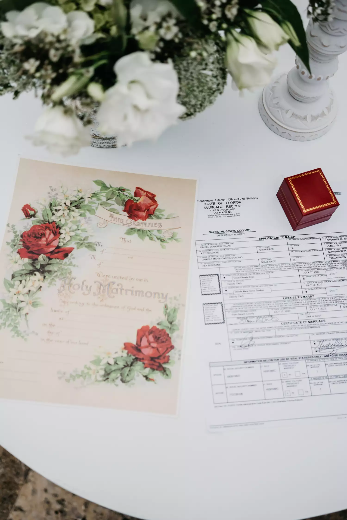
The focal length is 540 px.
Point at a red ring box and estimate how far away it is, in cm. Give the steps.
Location: (307, 198)
Opposite edges: (301, 229), (312, 169)
Apparent size = √((312 − 301)² + (229 − 169)²) = 61 px
Real size ≈ 7.3 cm
Distance from the camera = focal length × real size / apparent size = 540 × 7.3 / 61 = 64.6 cm
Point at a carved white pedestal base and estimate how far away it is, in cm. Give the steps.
Location: (295, 113)
Opposite edges: (259, 101), (332, 123)
Apparent size = √((332 − 259)² + (123 − 101)²) = 76 px
Real size ≈ 9.7 cm
Distance from the camera = focal length × real size / apparent size = 540 × 9.7 / 76 = 68.9 cm
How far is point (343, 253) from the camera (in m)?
0.667
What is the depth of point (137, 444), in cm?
60.4
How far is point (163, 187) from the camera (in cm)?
68.2
